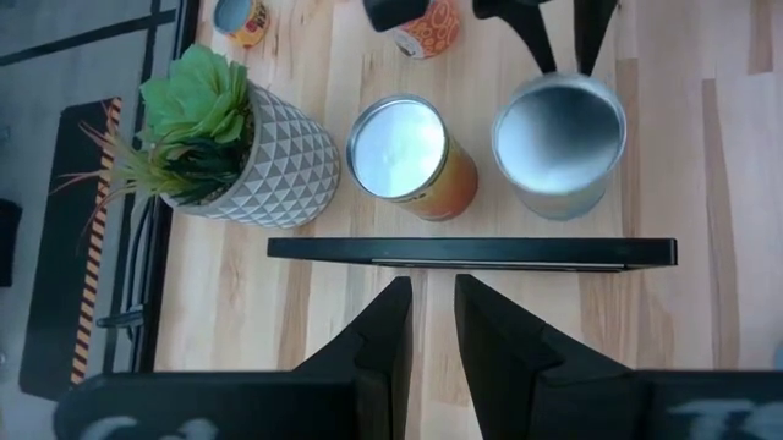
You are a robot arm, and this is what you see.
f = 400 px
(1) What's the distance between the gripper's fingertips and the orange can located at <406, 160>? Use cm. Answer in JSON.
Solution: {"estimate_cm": 15}
